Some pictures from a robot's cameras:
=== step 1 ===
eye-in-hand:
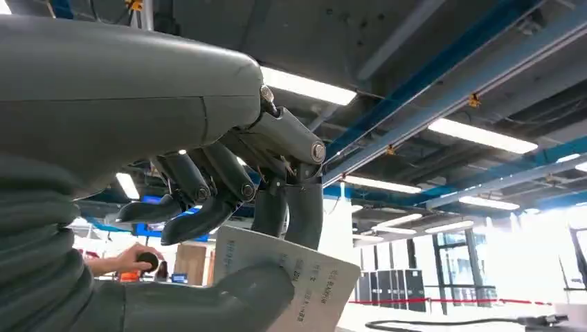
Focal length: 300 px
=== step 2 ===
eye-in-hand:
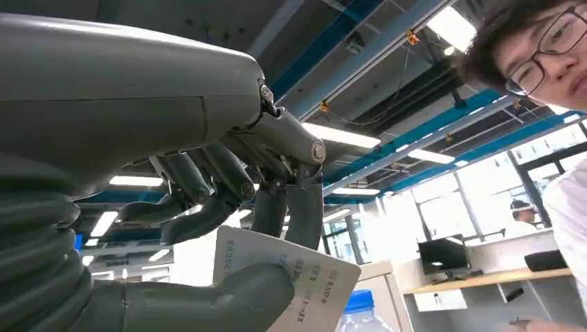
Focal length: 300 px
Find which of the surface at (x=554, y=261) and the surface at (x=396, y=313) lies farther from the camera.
The surface at (x=554, y=261)
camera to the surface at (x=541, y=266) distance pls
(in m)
1.84 m
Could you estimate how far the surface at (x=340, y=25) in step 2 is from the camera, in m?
2.09 m
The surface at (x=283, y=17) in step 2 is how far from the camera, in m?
2.23 m
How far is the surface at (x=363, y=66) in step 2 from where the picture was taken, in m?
2.42 m
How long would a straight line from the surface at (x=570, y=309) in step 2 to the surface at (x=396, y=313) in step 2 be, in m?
2.13 m
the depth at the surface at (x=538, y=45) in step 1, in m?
1.93 m
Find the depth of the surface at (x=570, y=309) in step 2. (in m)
1.72 m
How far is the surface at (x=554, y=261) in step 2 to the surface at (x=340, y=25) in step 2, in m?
2.05 m
